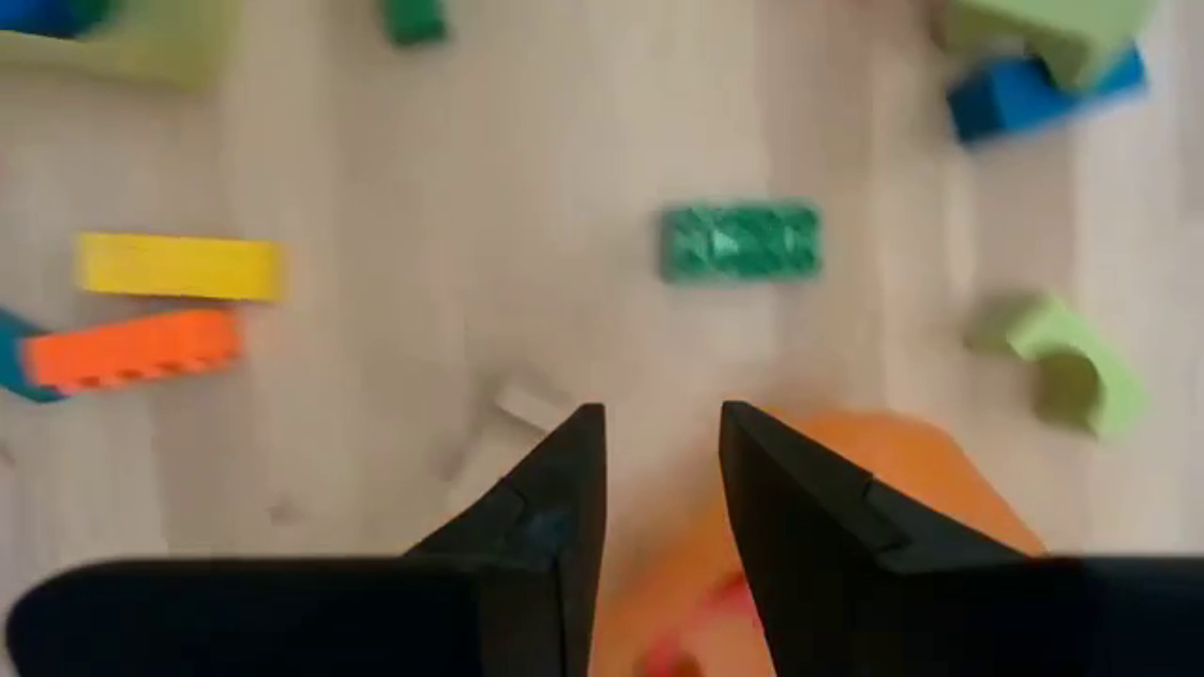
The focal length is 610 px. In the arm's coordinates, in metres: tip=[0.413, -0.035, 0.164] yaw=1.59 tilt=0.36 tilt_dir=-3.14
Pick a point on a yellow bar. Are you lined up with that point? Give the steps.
Yellow bar: pixel (179, 267)
Going straight down, the gripper lands at: (624, 379)
Offset right in the picture ≈ -0.185 m
Offset up in the picture ≈ 0.048 m
Picture right, in the arm's axes = (cos(yaw), sin(yaw)) = (cos(1.59), sin(1.59)) = (-0.019, 1.000)
Picture up, in the arm's axes = (-sin(yaw), cos(yaw)) = (-1.000, -0.019)
Move = offset right · picture right + offset up · picture up = -0.185 · (-0.019, 1.000) + 0.048 · (-1.000, -0.019) = (-0.044, -0.186) m
Target = tip + move = (0.413, -0.035) + (-0.044, -0.186) = (0.369, -0.221) m
Distance to move = √((-0.044)² + (-0.186)²) = 0.191 m
Lined up (within 0.02 m)? 0.191 ≥ 0.02, so no
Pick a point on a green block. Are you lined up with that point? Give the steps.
Green block: pixel (738, 241)
Going straight down, the gripper lands at: (624, 379)
Offset right in the picture ≈ 0.046 m
Offset up in the picture ≈ 0.059 m
Picture right, in the arm's axes = (cos(yaw), sin(yaw)) = (cos(1.59), sin(1.59)) = (-0.019, 1.000)
Picture up, in the arm's axes = (-sin(yaw), cos(yaw)) = (-1.000, -0.019)
Move = offset right · picture right + offset up · picture up = 0.046 · (-0.019, 1.000) + 0.059 · (-1.000, -0.019) = (-0.060, 0.045) m
Target = tip + move = (0.413, -0.035) + (-0.060, 0.045) = (0.353, 0.010) m
Distance to move = √((-0.060)² + 0.045²) = 0.075 m
Lined up (within 0.02 m)? 0.075 ≥ 0.02, so no
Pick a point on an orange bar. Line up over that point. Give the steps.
Orange bar: pixel (132, 348)
Going straight down, the gripper lands at: (624, 379)
Offset right in the picture ≈ -0.195 m
Offset up in the picture ≈ 0.014 m
Picture right, in the arm's axes = (cos(yaw), sin(yaw)) = (cos(1.59), sin(1.59)) = (-0.019, 1.000)
Picture up, in the arm's axes = (-sin(yaw), cos(yaw)) = (-1.000, -0.019)
Move = offset right · picture right + offset up · picture up = -0.195 · (-0.019, 1.000) + 0.014 · (-1.000, -0.019) = (-0.010, -0.195) m
Target = tip + move = (0.413, -0.035) + (-0.010, -0.195) = (0.403, -0.230) m
Distance to move = √((-0.010)² + (-0.195)²) = 0.195 m
Lined up to begin with (within 0.02 m)? 0.195 ≥ 0.02, so no
